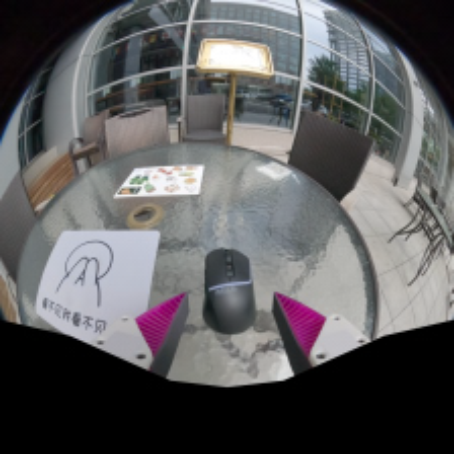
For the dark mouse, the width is 5 cm.
